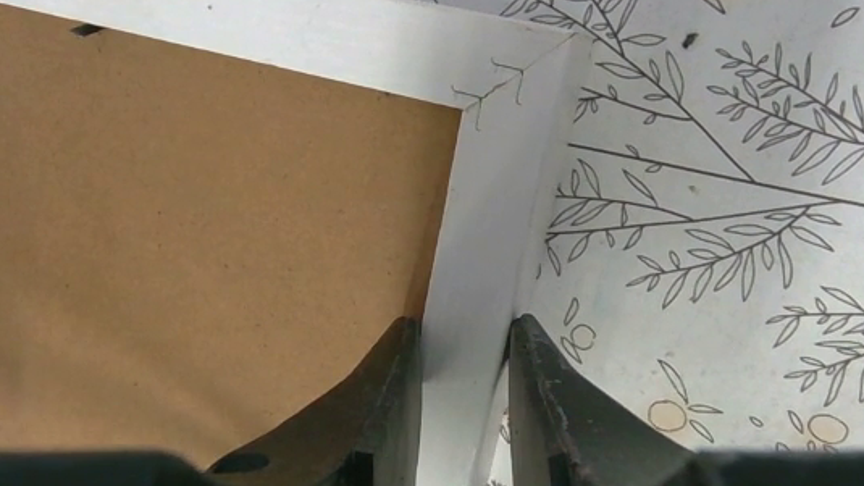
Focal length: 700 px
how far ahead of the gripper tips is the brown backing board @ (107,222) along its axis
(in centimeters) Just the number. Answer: 3.0
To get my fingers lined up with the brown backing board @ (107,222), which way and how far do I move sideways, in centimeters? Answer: 8.6 to the left
